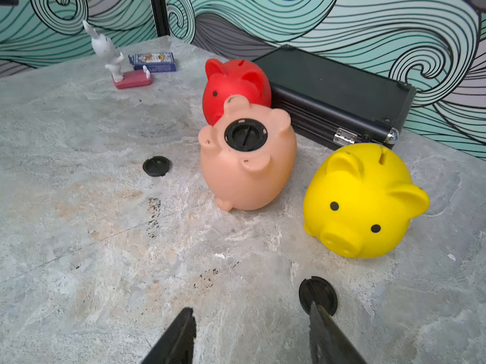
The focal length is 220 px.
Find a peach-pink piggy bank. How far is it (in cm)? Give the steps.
Pixel: (249, 145)
Opposite edges: (200, 156), (296, 148)
Span in the image = sqrt((296 - 200)**2 + (156 - 148)**2) = 96 px
Real span ~ 10.3 cm
Distance from the camera = focal length * real span / span in the image = 220 * 10.3 / 96 = 23.6 cm
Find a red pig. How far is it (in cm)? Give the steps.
Pixel: (235, 78)
Opposite edges: (204, 91), (270, 93)
Span in the image = sqrt((270 - 204)**2 + (93 - 91)**2) = 66 px
Real span ~ 9.6 cm
Distance from the camera = focal length * real span / span in the image = 220 * 9.6 / 66 = 32.0 cm
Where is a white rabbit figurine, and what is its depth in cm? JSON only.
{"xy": [103, 46], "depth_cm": 39.3}
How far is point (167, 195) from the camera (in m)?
0.283
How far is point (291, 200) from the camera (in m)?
0.296
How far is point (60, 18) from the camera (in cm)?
51.9
